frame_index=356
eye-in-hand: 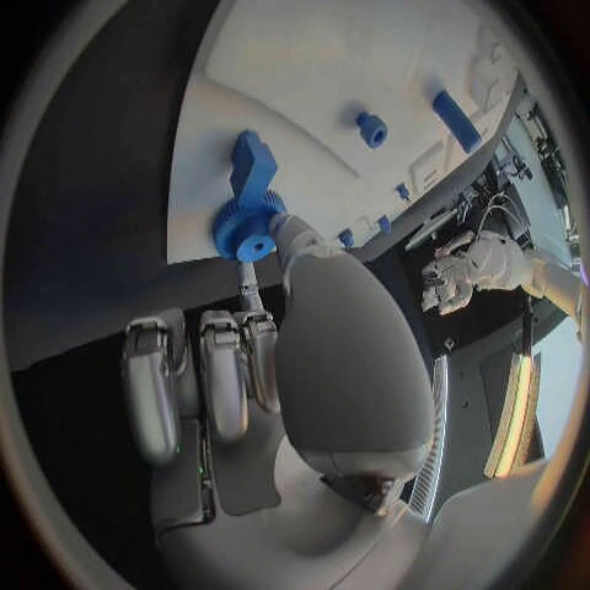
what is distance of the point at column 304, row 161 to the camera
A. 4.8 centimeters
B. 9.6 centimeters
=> B
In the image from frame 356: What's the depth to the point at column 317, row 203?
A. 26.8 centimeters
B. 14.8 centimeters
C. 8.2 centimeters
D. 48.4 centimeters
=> B
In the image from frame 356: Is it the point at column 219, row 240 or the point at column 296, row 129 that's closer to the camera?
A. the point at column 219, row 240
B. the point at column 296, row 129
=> B
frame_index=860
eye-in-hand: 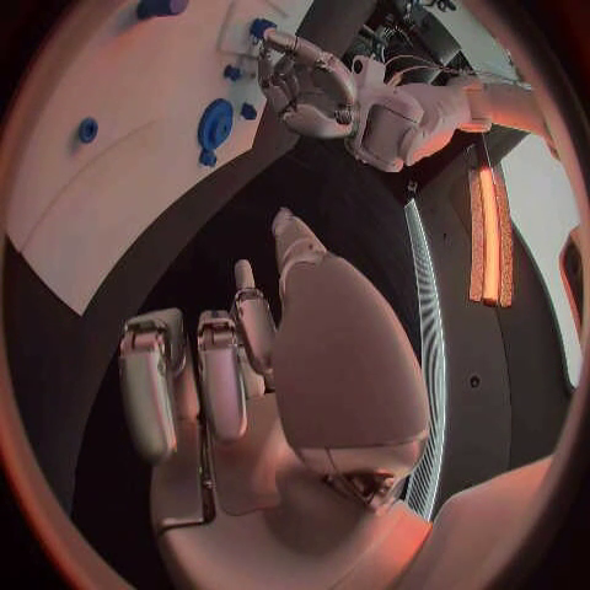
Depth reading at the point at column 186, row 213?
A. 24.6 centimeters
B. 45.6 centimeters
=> A
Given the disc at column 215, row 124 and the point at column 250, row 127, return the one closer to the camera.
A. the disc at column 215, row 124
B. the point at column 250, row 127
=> A
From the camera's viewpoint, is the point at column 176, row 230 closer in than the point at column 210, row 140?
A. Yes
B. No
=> B
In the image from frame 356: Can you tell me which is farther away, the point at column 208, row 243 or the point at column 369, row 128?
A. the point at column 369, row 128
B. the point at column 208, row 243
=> B
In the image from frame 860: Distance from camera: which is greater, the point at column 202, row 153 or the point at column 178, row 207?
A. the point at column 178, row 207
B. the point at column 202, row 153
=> A
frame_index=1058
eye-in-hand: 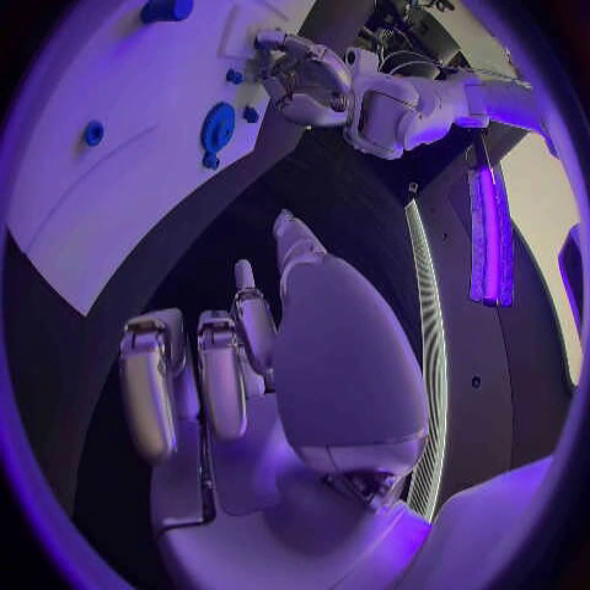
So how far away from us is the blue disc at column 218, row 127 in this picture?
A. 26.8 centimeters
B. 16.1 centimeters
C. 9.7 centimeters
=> B
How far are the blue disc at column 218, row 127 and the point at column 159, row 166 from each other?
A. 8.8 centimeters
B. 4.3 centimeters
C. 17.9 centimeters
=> A
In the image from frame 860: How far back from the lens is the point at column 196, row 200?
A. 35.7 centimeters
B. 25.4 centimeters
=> B
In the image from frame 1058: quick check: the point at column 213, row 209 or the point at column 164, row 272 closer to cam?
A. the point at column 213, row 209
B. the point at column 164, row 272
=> B
